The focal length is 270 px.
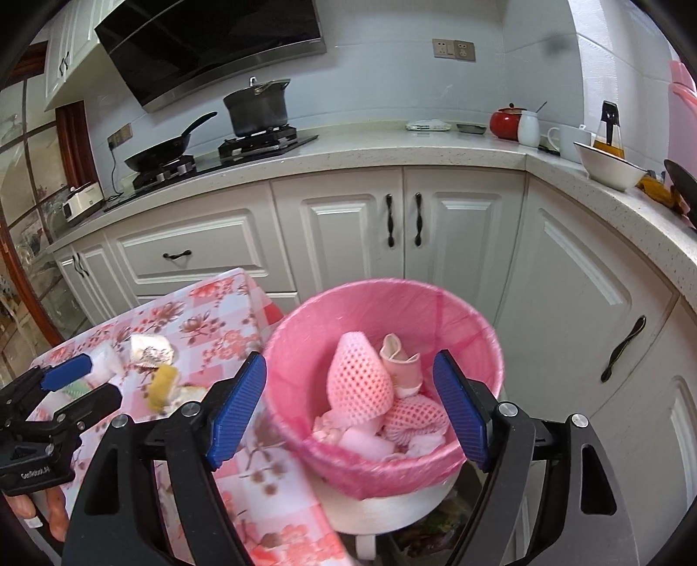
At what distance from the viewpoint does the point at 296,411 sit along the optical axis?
26.4 cm

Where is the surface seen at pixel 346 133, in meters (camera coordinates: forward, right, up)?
(0.913, -0.013, 0.592)

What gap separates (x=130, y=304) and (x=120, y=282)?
121 mm

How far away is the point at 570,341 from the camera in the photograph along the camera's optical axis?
0.361 metres

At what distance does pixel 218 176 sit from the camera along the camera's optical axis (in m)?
0.525

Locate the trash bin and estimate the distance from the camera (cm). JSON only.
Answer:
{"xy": [383, 470], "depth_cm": 15.3}

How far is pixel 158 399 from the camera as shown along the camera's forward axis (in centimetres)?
23.6

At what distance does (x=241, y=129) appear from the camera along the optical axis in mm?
682

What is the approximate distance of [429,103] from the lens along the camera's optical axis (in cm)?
85.8

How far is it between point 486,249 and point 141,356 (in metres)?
0.751

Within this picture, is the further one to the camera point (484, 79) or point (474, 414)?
point (484, 79)

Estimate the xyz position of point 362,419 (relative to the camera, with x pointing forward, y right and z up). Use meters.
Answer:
(0.301, 0.015, -0.162)

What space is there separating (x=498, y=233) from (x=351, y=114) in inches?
29.55

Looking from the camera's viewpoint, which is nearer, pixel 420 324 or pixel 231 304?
pixel 420 324

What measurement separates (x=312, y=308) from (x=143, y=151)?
3.047 ft

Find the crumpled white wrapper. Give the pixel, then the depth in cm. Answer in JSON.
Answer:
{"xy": [151, 348], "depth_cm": 31.5}

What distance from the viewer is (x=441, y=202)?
1.815ft

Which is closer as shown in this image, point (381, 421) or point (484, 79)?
point (381, 421)

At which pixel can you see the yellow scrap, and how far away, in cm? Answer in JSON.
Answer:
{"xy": [163, 384], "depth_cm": 24.5}

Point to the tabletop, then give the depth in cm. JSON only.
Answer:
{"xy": [279, 500], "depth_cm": 18.9}

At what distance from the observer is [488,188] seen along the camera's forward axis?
0.515 m

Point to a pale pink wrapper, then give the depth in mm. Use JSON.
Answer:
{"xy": [401, 356], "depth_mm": 360}
